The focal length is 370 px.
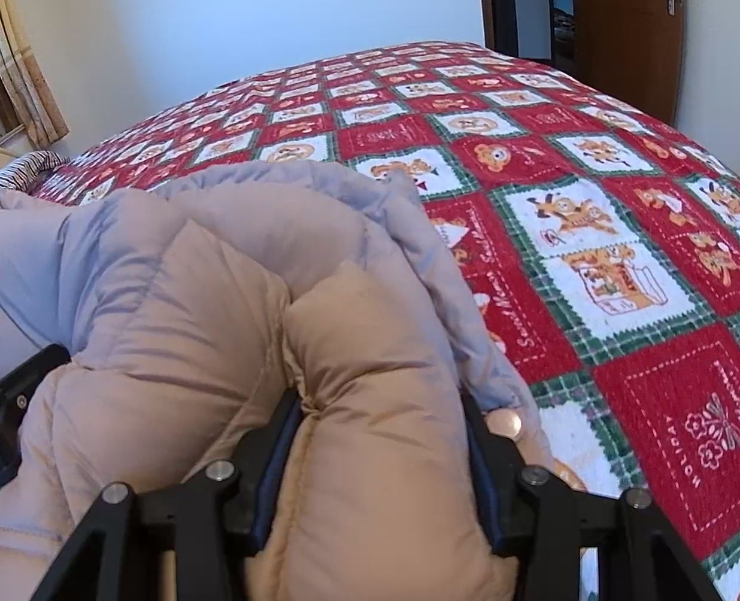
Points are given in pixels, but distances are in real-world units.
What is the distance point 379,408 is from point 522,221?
6.89 inches

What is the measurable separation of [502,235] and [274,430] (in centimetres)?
17.3

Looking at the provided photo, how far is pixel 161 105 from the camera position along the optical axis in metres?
1.609

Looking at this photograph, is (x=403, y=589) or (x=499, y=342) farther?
(x=499, y=342)

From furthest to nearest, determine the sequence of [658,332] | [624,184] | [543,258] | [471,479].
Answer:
[624,184] > [543,258] > [658,332] > [471,479]

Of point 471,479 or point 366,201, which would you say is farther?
point 366,201

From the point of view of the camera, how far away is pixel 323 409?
0.097 meters

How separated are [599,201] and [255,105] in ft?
2.000

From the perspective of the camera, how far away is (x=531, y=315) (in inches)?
6.32

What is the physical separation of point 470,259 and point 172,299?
152mm

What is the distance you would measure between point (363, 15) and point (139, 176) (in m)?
1.733

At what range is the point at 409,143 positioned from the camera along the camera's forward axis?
0.321 m

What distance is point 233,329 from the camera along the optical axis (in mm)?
106

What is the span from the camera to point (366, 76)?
61.4cm

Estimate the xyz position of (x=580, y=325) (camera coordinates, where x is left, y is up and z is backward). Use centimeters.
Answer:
(-9.7, -1.1, -14.9)

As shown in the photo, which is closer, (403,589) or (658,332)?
(403,589)

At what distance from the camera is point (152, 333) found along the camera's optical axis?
9.4cm

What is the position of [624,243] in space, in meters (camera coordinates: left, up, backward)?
(-0.151, 0.035, -0.179)

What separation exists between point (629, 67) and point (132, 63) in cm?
284.2

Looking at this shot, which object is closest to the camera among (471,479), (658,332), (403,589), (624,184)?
(403,589)

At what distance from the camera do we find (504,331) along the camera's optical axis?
0.158 metres

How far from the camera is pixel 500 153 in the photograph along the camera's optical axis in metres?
0.277

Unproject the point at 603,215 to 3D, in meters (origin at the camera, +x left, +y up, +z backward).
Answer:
(-0.153, 0.057, -0.201)
